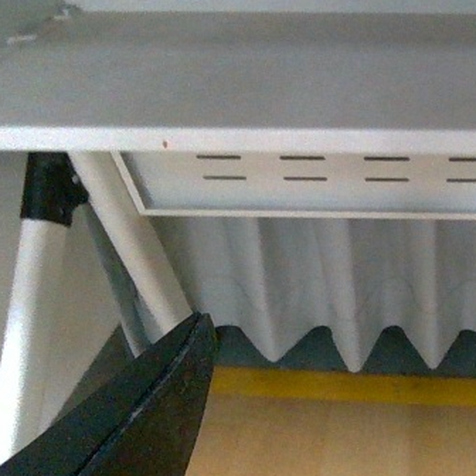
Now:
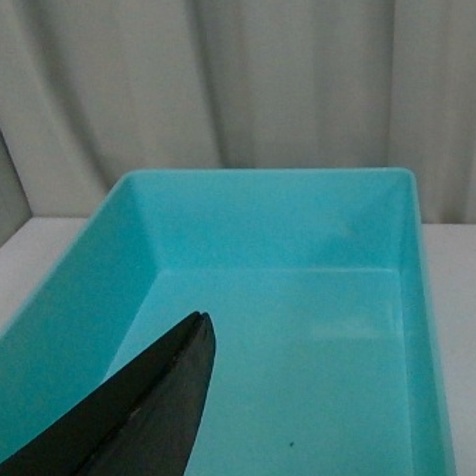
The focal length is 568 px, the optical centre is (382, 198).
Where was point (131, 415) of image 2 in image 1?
on the gripper
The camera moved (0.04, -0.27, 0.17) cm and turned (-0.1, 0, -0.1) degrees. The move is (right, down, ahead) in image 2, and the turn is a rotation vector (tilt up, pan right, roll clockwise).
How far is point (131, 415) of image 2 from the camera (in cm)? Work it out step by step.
Same point in image 1: it moves with the camera, so can't triangulate
Estimated depth ≈ 7.2 cm
